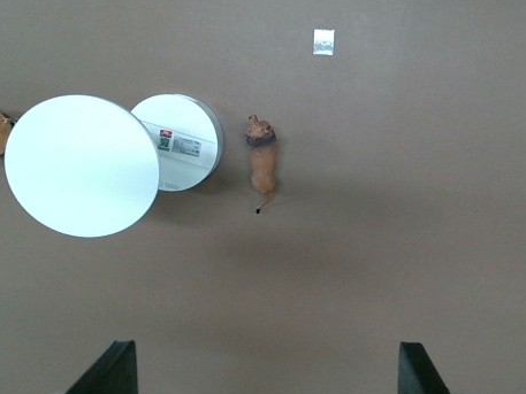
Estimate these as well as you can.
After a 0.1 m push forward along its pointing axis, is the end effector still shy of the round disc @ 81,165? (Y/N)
Y

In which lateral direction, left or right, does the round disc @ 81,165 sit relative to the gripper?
left

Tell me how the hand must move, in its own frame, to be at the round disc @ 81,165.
0.162 m to the left, then 0.060 m up, then 0.196 m forward

